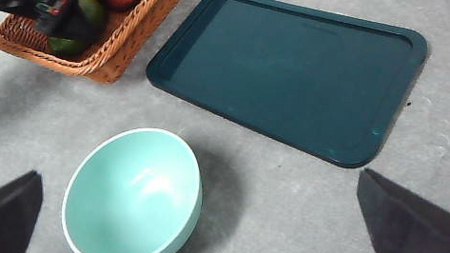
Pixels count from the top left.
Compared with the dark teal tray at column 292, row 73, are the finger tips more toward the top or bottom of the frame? bottom
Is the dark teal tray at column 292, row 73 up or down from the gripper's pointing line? down
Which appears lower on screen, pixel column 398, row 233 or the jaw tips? pixel column 398, row 233
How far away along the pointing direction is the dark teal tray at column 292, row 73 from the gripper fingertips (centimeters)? ~30.9 centimeters
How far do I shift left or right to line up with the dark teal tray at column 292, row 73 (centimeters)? 9.5 centimeters right
